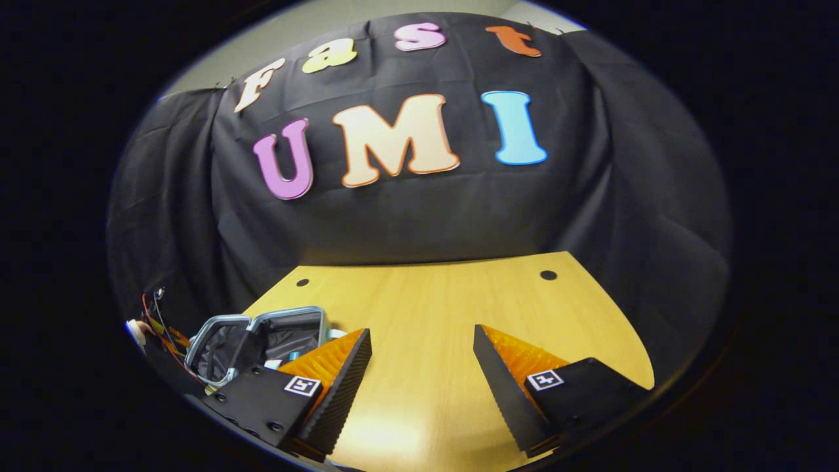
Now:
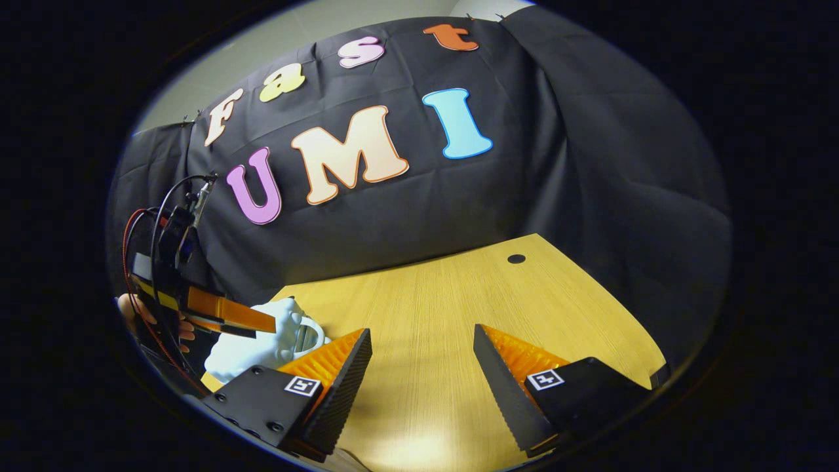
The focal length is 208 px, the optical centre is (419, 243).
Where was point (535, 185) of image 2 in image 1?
[576, 203]
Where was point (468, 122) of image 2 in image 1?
[526, 129]
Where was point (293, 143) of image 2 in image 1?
[336, 118]
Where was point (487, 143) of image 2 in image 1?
[542, 154]
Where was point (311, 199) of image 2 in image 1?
[346, 181]
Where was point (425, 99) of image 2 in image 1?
[484, 97]
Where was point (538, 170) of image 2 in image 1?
[581, 190]
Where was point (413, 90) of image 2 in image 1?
[473, 85]
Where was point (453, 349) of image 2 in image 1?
hidden
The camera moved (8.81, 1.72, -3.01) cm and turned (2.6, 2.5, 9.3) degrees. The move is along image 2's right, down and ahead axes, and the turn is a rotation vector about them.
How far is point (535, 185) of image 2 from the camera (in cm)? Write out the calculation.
In image 1: (576, 203)
Lens distortion: too large to triangulate
Depth ≈ 65.8 cm
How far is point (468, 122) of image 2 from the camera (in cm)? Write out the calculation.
In image 1: (526, 129)
Lens distortion: too large to triangulate
Depth ≈ 57.6 cm
